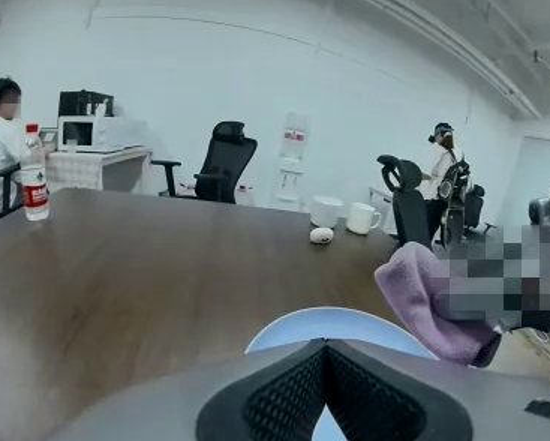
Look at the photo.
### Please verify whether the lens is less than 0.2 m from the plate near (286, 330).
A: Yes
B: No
B

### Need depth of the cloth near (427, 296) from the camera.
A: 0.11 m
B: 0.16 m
B

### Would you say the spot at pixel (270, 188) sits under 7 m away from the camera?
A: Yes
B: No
A

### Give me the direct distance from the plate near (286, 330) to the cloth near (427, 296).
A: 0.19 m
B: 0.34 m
A

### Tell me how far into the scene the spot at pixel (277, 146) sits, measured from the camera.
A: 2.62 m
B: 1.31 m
A

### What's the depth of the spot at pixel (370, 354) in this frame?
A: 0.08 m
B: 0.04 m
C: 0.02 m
A

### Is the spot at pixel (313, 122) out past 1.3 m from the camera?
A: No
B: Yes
B

